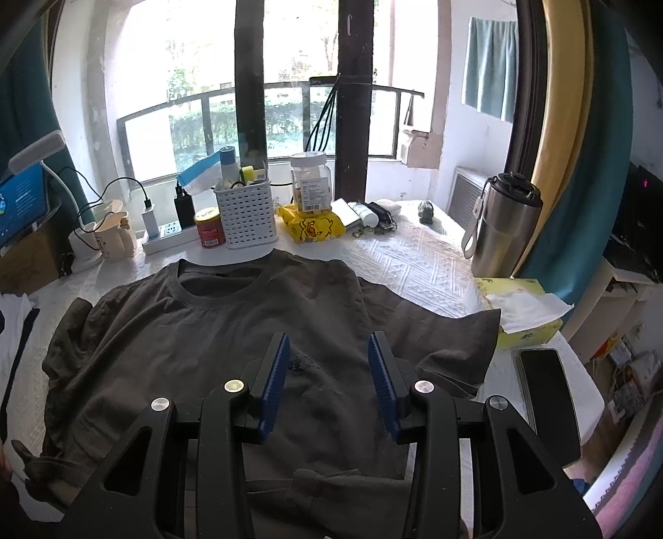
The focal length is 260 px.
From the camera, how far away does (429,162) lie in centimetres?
197.3

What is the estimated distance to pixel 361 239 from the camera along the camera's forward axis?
0.460 meters

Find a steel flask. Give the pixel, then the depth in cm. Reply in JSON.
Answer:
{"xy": [504, 224], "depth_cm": 28.8}

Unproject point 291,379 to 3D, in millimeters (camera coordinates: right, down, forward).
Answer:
(-38, 110, 237)

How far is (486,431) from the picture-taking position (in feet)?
0.178

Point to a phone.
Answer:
(547, 394)

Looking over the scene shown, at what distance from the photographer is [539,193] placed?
0.255 m

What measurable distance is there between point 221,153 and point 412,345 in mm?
415

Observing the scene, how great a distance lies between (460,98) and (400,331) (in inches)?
89.04

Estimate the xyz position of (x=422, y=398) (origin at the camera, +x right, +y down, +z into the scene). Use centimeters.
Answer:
(3.0, 4.1, 7.0)

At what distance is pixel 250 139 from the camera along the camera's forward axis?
49.5cm

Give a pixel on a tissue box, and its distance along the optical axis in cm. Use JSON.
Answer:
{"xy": [524, 311], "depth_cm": 22.8}

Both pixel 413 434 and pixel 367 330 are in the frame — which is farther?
pixel 367 330

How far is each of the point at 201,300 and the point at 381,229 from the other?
0.339m

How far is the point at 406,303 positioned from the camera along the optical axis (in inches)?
12.90

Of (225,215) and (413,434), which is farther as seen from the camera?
(225,215)

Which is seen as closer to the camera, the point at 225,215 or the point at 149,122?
the point at 225,215

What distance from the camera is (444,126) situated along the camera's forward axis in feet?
5.796

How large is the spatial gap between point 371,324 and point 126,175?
2345mm

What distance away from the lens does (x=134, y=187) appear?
1616 mm
